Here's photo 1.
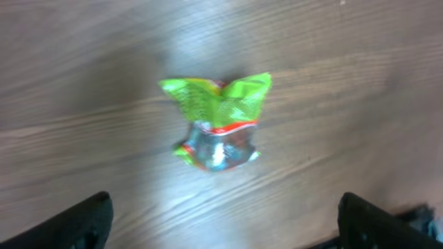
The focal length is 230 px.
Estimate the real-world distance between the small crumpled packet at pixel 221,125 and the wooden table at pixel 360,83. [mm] 250mm.
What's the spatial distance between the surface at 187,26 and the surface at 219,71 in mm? 70mm.
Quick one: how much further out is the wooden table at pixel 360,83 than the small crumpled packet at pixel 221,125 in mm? 88mm.
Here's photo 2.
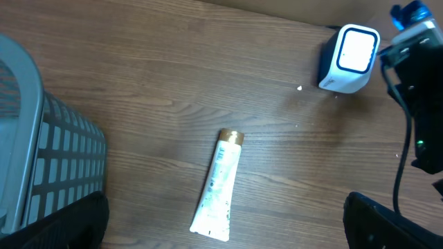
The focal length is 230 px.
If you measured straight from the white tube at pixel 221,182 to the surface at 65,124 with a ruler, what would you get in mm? 272mm.
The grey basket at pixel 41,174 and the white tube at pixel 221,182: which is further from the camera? The white tube.
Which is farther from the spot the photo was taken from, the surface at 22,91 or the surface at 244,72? The surface at 244,72.
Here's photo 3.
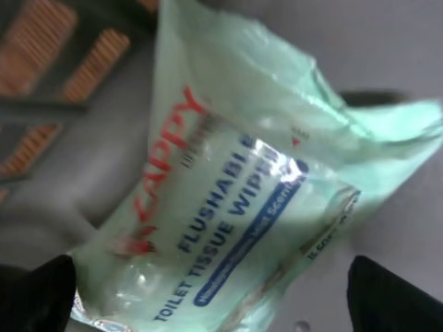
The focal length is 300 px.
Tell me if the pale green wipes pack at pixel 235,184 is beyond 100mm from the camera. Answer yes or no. No.
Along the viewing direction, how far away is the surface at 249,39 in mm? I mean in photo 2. 528mm.
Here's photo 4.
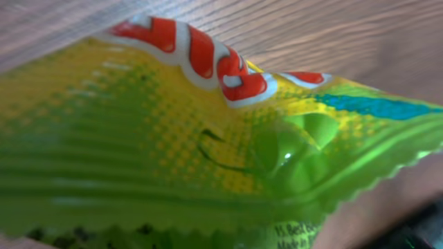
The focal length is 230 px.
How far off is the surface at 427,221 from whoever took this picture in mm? 416mm.
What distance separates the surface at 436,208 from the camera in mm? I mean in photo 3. 102mm.
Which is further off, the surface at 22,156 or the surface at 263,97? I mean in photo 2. The surface at 263,97.
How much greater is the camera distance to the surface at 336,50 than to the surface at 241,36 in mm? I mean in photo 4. 41mm.
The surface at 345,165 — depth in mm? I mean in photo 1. 408mm.
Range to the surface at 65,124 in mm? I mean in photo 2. 268mm.
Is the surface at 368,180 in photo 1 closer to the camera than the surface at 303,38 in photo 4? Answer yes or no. No.
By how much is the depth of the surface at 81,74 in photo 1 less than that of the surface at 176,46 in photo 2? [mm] 244mm.
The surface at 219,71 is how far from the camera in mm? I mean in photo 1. 303mm.
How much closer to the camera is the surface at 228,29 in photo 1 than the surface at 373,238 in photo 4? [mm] 112mm.
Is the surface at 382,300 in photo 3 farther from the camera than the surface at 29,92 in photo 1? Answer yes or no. No.
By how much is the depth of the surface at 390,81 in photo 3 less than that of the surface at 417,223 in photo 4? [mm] 316mm.
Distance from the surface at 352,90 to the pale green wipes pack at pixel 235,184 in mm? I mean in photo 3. 53mm.
